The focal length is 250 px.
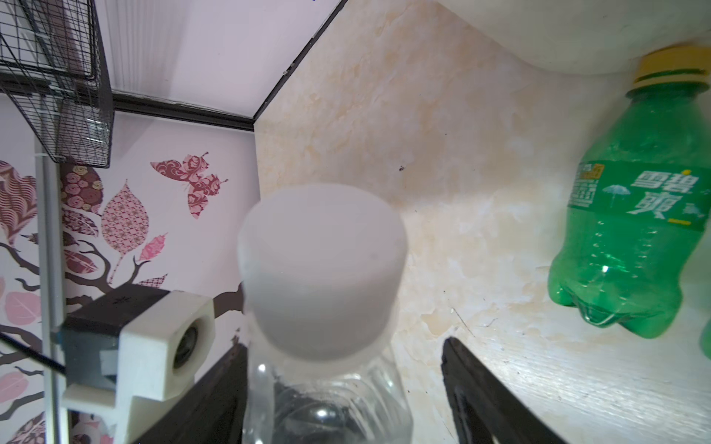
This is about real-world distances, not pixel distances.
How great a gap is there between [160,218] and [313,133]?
477 mm

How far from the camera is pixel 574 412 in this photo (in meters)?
0.215

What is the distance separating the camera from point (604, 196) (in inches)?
6.12

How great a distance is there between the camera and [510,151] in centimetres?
24.4

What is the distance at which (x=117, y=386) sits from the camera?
9.5 cm

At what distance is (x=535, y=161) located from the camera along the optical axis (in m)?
0.229

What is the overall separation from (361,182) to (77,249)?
2.147 feet

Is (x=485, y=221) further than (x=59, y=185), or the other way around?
(x=59, y=185)

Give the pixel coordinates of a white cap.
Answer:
[323, 269]

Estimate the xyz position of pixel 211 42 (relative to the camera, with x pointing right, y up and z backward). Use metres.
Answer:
(-0.282, 0.334, -0.527)

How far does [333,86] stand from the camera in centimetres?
46.1

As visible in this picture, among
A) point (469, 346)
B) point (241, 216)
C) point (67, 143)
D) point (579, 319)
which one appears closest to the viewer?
point (579, 319)

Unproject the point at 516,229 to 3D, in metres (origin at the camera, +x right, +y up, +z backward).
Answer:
(0.167, -0.017, -0.243)

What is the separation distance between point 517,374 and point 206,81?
800 mm

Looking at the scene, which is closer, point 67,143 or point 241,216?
point 67,143

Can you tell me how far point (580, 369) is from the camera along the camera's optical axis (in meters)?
0.211

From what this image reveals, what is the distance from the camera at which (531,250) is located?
234mm

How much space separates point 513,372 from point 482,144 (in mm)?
220
